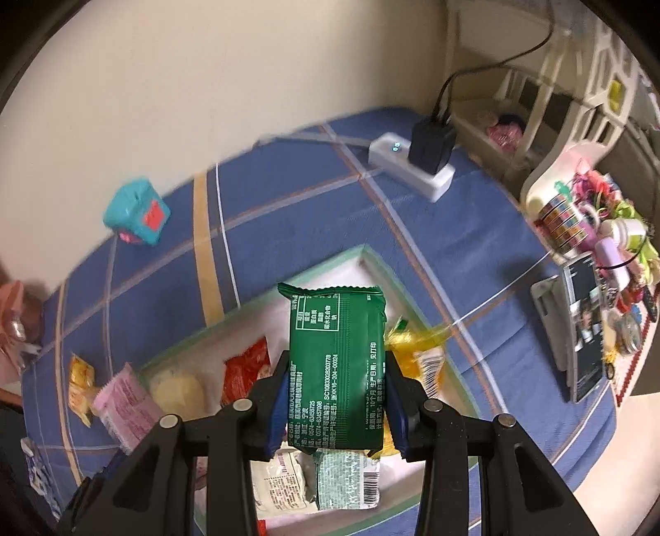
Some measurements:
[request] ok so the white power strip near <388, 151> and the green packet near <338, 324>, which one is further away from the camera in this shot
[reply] The white power strip.
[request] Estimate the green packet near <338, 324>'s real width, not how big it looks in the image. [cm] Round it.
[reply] 4cm.
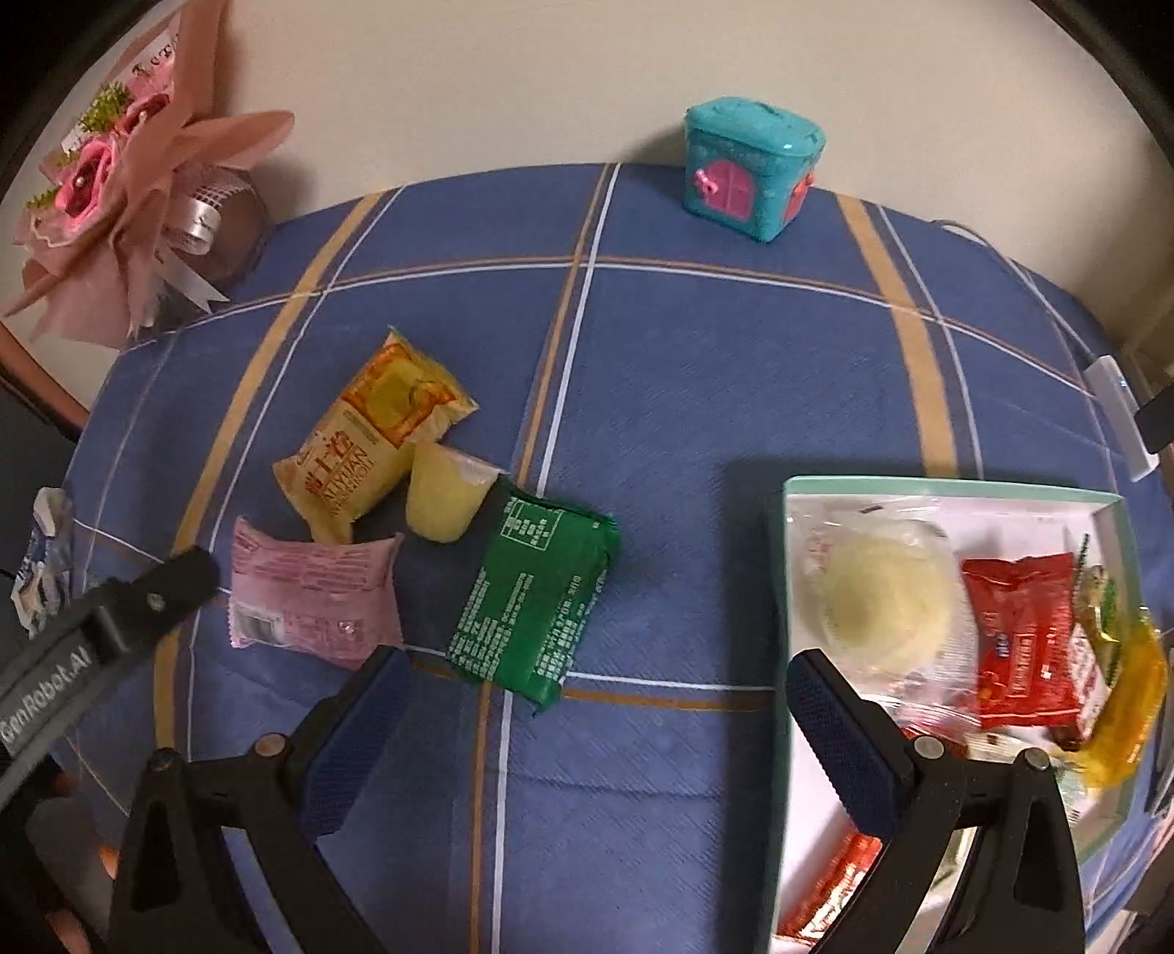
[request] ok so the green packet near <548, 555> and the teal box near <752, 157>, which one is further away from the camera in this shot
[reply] The teal box.
